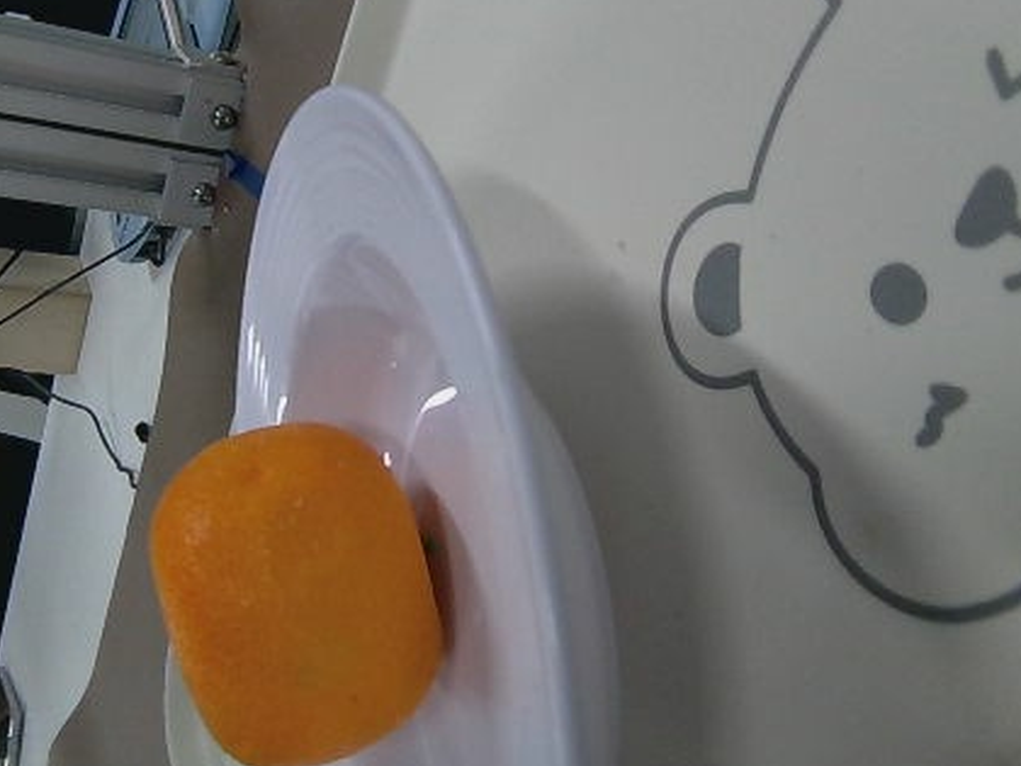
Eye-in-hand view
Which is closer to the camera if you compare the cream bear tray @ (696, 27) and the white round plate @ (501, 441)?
It's the white round plate.
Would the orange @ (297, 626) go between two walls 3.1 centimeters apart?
No
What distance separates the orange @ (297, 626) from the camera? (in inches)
It's 8.1 inches away.
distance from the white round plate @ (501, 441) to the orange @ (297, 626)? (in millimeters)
Around 83 millimeters, point to point.
